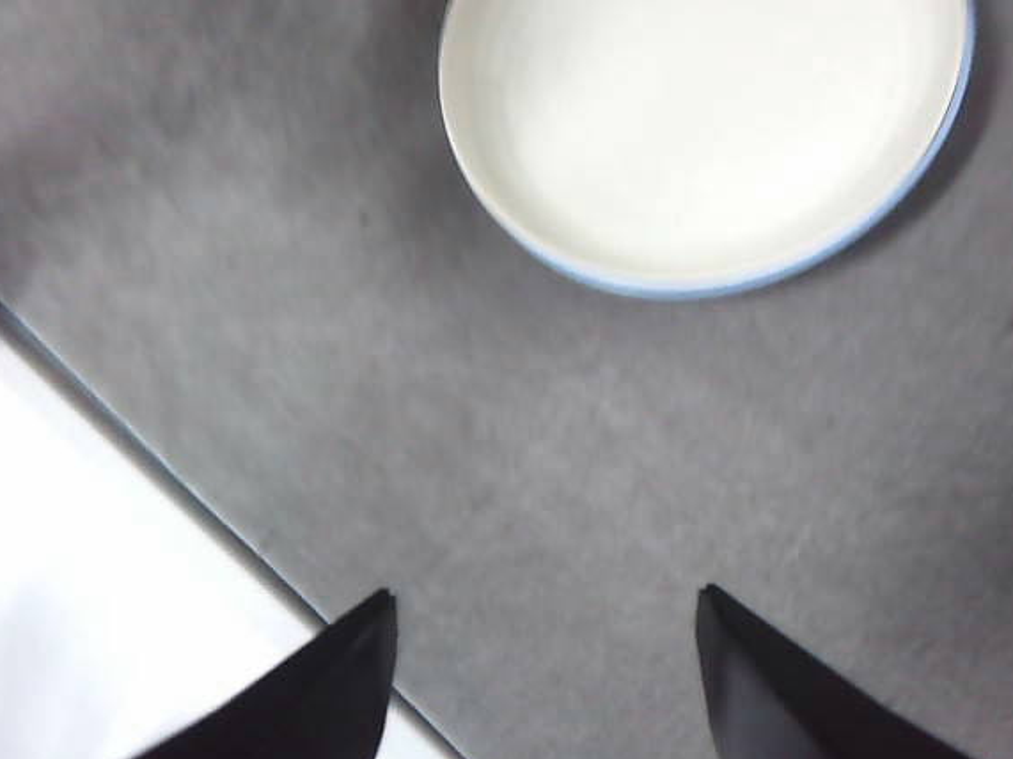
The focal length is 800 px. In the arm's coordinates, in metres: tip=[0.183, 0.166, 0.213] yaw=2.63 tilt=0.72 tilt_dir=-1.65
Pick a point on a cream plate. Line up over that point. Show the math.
Cream plate: pixel (706, 125)
Going straight down, the gripper lands at: (718, 637)
Offset right in the image ≈ 0.008 m
Offset up in the image ≈ 0.203 m
Image right, in the arm's axes = (cos(yaw), sin(yaw)) = (cos(2.63), sin(2.63)) = (-0.872, 0.490)
Image up, in the arm's axes = (-sin(yaw), cos(yaw)) = (-0.490, -0.872)
Move = offset right * image right + offset up * image up = 0.008 * (-0.872, 0.490) + 0.203 * (-0.490, -0.872) = (-0.106, -0.173) m
Target = tip + move = (0.183, 0.166) + (-0.106, -0.173) = (0.077, -0.007) m
Distance to move = sqrt((-0.106)^2 + (-0.173)^2) = 0.203 m
Lined up before the move (within 0.02 m)? 0.203 >= 0.02, so no
